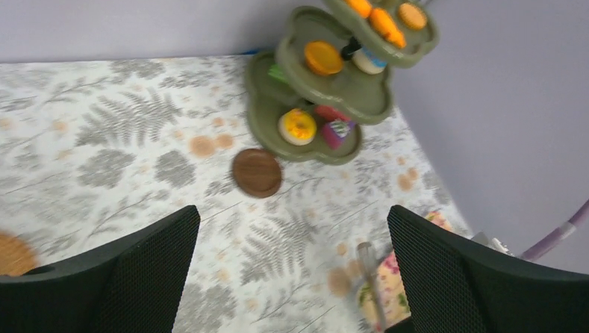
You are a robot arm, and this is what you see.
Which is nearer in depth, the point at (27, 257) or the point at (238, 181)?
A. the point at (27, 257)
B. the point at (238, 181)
A. the point at (27, 257)
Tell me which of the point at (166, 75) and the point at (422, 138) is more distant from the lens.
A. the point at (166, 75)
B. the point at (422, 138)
B. the point at (422, 138)
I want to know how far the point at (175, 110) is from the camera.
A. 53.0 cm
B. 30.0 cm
A. 53.0 cm
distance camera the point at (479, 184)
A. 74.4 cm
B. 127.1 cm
A. 74.4 cm
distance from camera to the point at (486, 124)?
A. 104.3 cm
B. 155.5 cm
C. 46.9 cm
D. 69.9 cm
D. 69.9 cm
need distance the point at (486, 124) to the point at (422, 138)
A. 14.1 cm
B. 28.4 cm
A. 14.1 cm
